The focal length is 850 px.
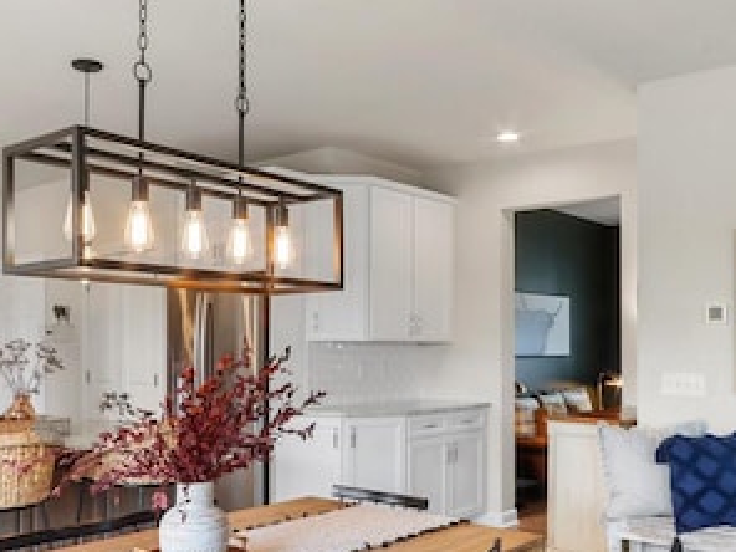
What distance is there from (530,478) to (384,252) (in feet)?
9.33

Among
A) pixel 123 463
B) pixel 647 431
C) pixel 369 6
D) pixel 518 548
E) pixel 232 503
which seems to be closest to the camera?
pixel 123 463

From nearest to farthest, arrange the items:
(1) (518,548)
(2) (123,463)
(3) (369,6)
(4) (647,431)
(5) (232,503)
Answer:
(2) (123,463), (1) (518,548), (3) (369,6), (4) (647,431), (5) (232,503)

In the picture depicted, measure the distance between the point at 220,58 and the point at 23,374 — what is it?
3.43 m

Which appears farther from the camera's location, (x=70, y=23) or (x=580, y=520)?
(x=580, y=520)

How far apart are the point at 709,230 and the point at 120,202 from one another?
4.46 meters

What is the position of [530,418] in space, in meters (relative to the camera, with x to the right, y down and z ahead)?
(1.39, 1.24, 7.32)

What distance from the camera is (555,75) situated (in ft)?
14.6

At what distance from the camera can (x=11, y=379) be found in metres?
6.14

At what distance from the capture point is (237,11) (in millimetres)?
3537

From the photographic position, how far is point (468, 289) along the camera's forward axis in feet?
20.9

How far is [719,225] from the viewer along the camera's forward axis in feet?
14.0

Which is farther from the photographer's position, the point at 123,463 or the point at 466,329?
the point at 466,329

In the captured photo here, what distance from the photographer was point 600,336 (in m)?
9.65

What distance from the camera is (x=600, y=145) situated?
5.84 meters

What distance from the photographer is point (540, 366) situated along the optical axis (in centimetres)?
834

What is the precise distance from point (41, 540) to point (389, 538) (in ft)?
3.38

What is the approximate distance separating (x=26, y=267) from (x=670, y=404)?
329cm

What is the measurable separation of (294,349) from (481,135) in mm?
1848

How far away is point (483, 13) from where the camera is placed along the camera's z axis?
3.62 meters

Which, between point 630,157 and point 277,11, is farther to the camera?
point 630,157

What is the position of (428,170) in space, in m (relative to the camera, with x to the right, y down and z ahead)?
(0.45, -0.79, 6.59)

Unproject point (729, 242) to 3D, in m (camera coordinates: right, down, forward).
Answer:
(1.73, -0.15, 4.22)
